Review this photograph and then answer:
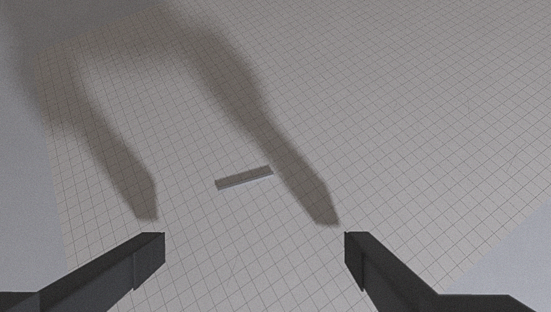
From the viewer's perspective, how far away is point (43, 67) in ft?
0.694

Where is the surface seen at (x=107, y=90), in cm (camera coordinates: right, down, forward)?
(-15.8, -6.2, 19.5)

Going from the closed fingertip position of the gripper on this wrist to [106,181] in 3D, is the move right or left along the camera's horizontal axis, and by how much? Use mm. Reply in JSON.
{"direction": "left", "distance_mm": 116}

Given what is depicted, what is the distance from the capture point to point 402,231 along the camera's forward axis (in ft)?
0.437

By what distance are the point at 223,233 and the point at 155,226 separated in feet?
0.158

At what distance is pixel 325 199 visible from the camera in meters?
0.144

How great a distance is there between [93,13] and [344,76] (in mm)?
300

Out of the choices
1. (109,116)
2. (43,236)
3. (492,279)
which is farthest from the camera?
(109,116)

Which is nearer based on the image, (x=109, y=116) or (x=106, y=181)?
(x=106, y=181)

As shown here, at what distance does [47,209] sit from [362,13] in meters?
0.331

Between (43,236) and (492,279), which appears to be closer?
(492,279)

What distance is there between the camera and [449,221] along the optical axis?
0.441 ft

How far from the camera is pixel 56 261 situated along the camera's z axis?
0.136 metres

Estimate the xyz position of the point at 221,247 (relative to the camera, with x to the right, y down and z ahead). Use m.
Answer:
(-0.035, 0.059, 0.135)

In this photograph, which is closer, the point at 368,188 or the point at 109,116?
the point at 368,188

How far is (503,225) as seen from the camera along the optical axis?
0.132m

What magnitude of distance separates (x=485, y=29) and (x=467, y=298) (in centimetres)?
26.9

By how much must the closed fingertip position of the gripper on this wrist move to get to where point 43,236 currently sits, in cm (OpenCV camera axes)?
(-14.8, 0.4, 2.5)

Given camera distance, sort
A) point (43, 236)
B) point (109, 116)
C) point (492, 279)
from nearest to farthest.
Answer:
point (492, 279) < point (43, 236) < point (109, 116)

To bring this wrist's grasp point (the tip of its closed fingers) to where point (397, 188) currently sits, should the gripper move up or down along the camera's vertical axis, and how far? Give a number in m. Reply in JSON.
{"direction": "up", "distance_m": 0.029}

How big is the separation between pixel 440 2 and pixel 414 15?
0.037m

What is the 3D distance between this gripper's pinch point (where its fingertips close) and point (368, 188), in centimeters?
8.7

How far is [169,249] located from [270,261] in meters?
0.067

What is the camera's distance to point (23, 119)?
186mm

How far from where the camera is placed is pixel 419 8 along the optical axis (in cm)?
22.1

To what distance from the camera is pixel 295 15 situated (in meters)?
0.226

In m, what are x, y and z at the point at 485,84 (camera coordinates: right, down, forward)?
(0.179, -0.061, 0.177)
